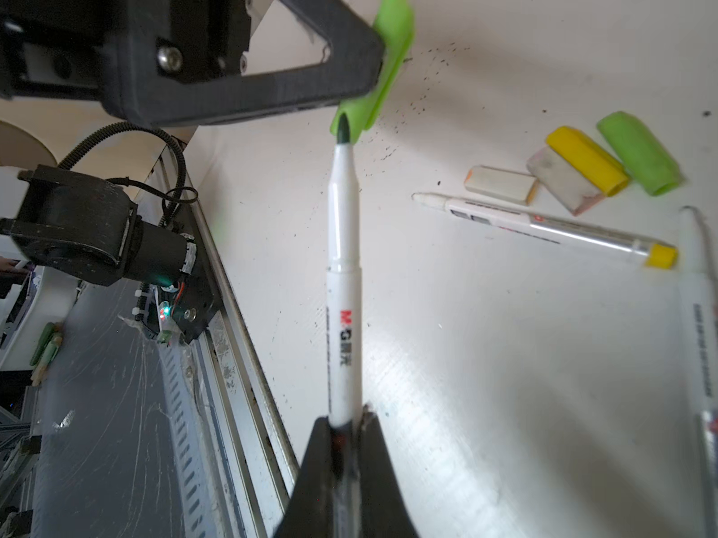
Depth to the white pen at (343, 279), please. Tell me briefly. The white pen at (343, 279) appears at a camera distance of 3 in.
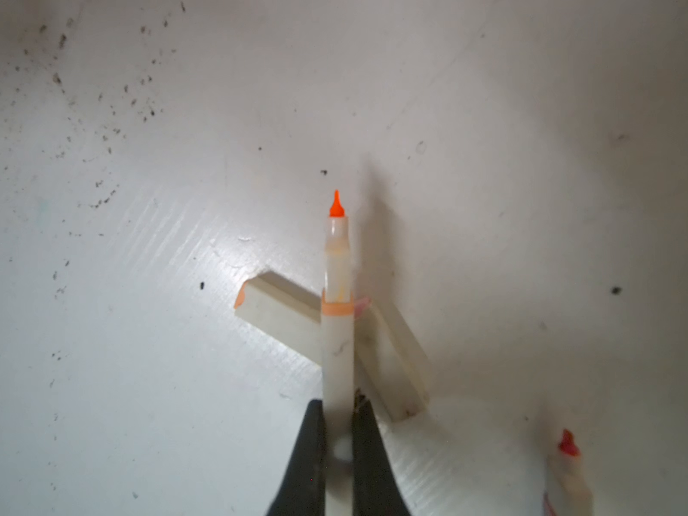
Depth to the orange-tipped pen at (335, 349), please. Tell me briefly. The orange-tipped pen at (335, 349) appears at a camera distance of 3 in.
